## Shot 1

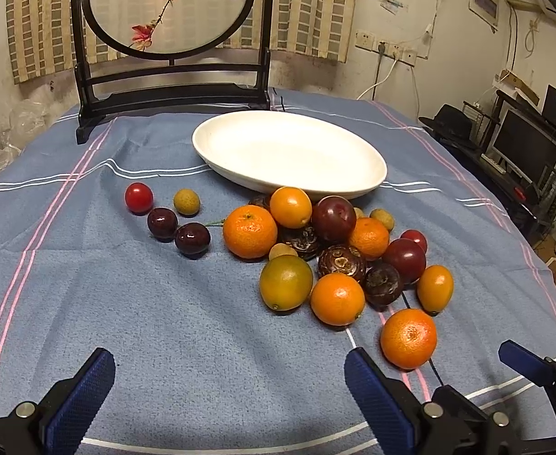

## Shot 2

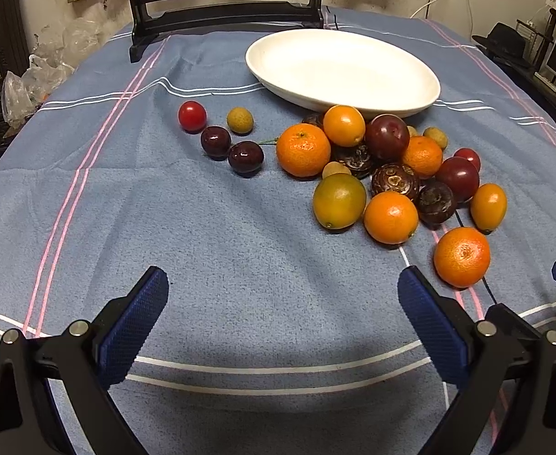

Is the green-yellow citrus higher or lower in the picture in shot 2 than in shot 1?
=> Higher
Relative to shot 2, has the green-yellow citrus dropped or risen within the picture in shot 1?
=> Dropped
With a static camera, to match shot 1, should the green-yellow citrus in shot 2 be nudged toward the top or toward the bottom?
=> Toward the bottom
